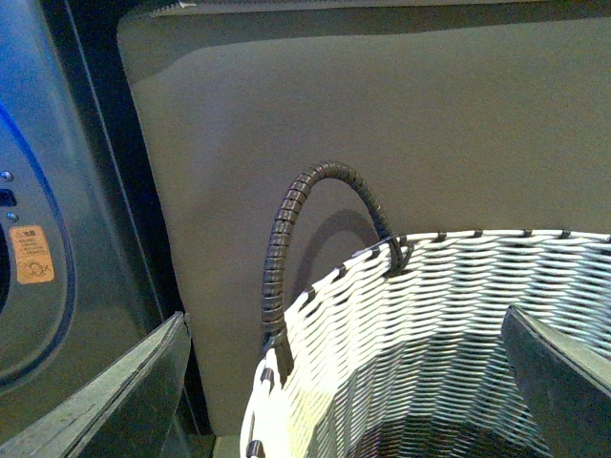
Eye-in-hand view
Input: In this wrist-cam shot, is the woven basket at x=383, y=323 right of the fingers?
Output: yes
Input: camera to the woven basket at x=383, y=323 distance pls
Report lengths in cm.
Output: 33.0 cm
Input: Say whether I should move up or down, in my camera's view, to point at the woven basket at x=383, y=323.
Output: down
